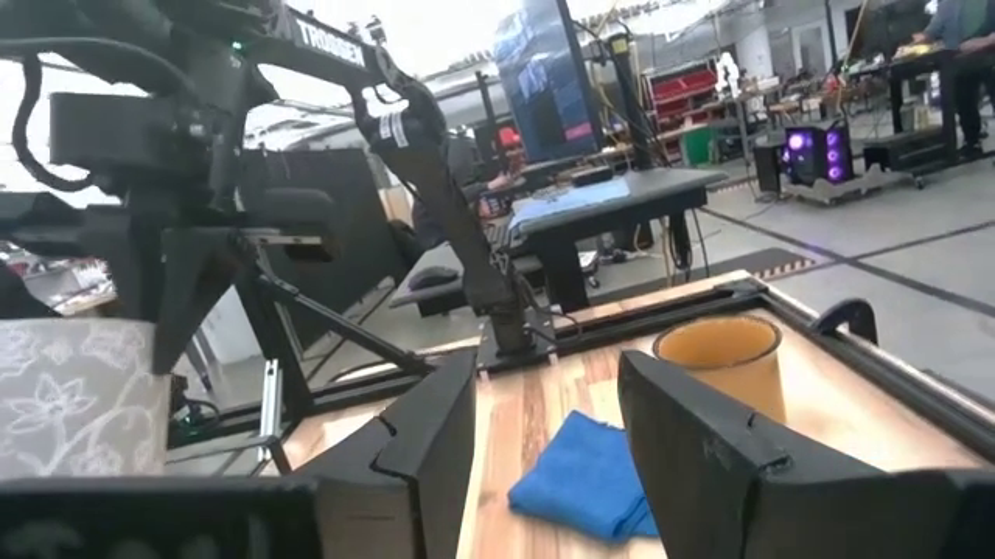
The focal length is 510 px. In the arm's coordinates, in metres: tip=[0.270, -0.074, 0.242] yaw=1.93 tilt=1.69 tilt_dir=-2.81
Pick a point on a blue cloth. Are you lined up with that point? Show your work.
Blue cloth: pixel (579, 491)
Spot straight below the gripper: below the image
Error right in the image: about 0.008 m
Error up in the image: about 0.289 m
Image right, in the arm's axes = (cos(yaw), sin(yaw)) = (cos(1.93), sin(1.93)) = (-0.352, 0.936)
Image up, in the arm's axes = (-sin(yaw), cos(yaw)) = (-0.936, -0.352)
Move = error right * image right + error up * image up = 0.008 * (-0.352, 0.936) + 0.289 * (-0.936, -0.352) = (-0.273, -0.094) m
New position = tip + move = (0.270, -0.074) + (-0.273, -0.094) = (-0.003, -0.168) m
Length of the move = sqrt((-0.273)^2 + (-0.094)^2) = 0.289 m
Lined up (within 0.02 m)? 0.289 >= 0.02, so no
